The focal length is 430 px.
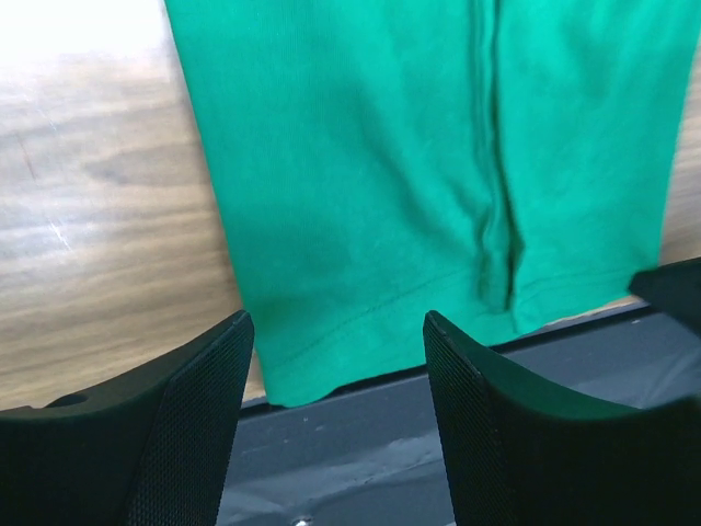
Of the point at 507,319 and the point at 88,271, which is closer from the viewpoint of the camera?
the point at 88,271

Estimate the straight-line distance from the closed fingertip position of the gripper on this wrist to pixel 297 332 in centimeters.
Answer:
4.8

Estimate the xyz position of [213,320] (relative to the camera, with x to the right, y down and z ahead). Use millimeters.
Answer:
(-59, 22, 180)

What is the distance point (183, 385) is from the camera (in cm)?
9.2

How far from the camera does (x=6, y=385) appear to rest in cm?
16.2

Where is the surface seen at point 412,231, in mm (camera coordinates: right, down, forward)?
(26, -16, 193)

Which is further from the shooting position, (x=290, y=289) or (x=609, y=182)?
(x=609, y=182)

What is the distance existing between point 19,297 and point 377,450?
7.22 inches

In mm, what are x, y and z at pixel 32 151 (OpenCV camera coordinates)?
(-104, -38, 138)

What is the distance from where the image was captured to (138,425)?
0.240 feet

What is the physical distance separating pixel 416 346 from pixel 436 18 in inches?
5.75

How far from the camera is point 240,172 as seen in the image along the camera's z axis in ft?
0.524

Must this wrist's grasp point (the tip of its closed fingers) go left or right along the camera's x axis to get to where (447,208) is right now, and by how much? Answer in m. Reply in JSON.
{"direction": "right", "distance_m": 0.049}

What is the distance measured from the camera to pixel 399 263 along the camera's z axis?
196mm

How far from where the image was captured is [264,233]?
0.171 meters

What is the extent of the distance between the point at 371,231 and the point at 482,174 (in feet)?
0.189

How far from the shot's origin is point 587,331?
0.262 metres

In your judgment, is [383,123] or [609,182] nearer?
[383,123]

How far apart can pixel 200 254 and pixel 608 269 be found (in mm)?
216

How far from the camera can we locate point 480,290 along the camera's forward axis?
0.218 metres

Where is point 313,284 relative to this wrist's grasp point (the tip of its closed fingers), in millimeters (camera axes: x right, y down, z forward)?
(-11, -12, 37)

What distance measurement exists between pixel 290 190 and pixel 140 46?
68 millimetres

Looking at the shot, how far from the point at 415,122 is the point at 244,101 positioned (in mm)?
68

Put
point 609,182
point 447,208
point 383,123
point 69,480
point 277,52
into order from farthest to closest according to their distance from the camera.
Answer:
point 609,182 → point 447,208 → point 383,123 → point 277,52 → point 69,480

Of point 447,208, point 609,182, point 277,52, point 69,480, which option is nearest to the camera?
point 69,480

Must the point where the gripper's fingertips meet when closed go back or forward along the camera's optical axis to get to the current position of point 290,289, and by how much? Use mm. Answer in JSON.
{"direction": "forward", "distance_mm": 34}

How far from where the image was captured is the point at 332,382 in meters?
0.208
